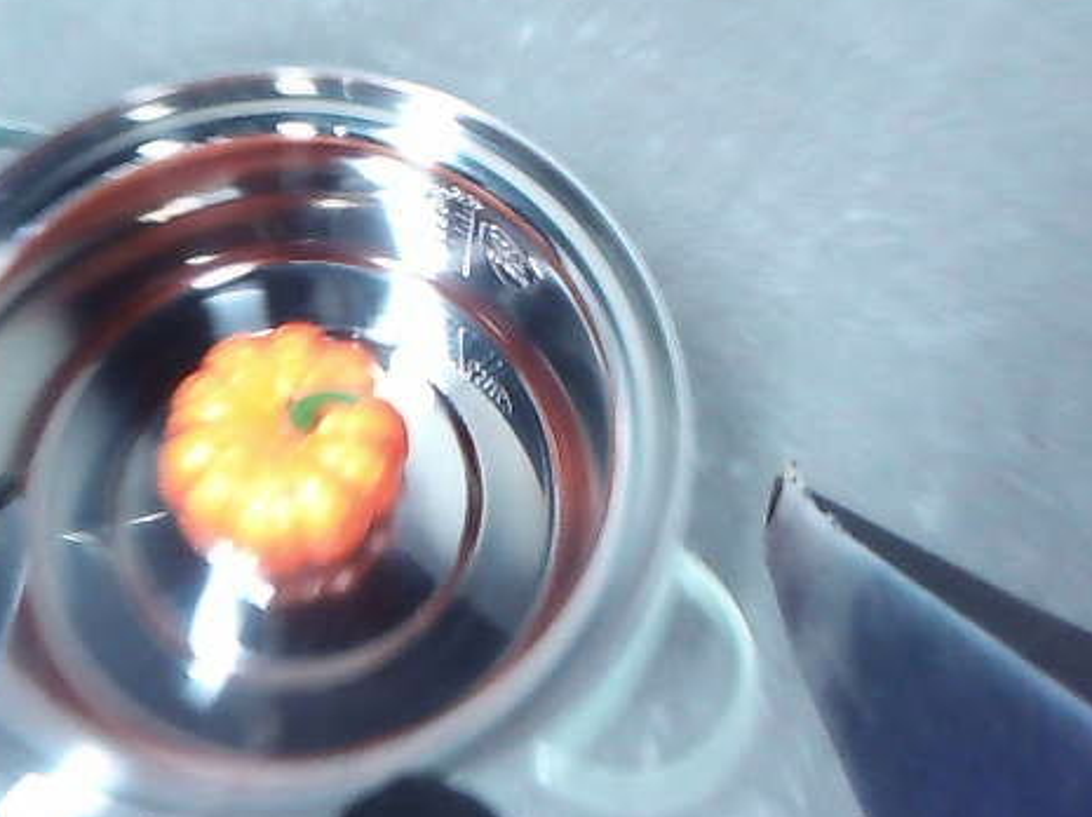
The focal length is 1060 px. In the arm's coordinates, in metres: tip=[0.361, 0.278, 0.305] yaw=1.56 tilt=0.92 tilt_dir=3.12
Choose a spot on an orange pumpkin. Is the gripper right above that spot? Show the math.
Orange pumpkin: pixel (280, 451)
Spot straight below the gripper: (374, 732)
Offset right in the picture ≈ -0.031 m
Offset up in the picture ≈ 0.082 m
Picture right, in the arm's axes = (cos(yaw), sin(yaw)) = (cos(1.56), sin(1.56)) = (0.011, 1.000)
Picture up, in the arm's axes = (-sin(yaw), cos(yaw)) = (-1.000, 0.011)
Move = offset right * picture right + offset up * picture up = -0.031 * (0.011, 1.000) + 0.082 * (-1.000, 0.011) = (-0.082, -0.030) m
Goal = tip + move = (0.361, 0.278) + (-0.082, -0.030) = (0.279, 0.248) m
Length of the move = sqrt((-0.082)^2 + (-0.030)^2) = 0.087 m
Lined up (within 0.02 m)? 0.087 >= 0.02, so no
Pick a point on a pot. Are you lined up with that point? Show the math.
Pot: pixel (621, 447)
Spot straight below the gripper: (374, 732)
Offset right in the picture ≈ 0.069 m
Offset up in the picture ≈ 0.077 m
Picture right, in the arm's axes = (cos(yaw), sin(yaw)) = (cos(1.56), sin(1.56)) = (0.011, 1.000)
Picture up, in the arm's axes = (-sin(yaw), cos(yaw)) = (-1.000, 0.011)
Move = offset right * picture right + offset up * picture up = 0.069 * (0.011, 1.000) + 0.077 * (-1.000, 0.011) = (-0.076, 0.070) m
Goal = tip + move = (0.361, 0.278) + (-0.076, 0.070) = (0.285, 0.348) m
Length of the move = sqrt((-0.076)^2 + 0.070^2) = 0.103 m
Lined up (within 0.02 m)? 0.103 >= 0.02, so no
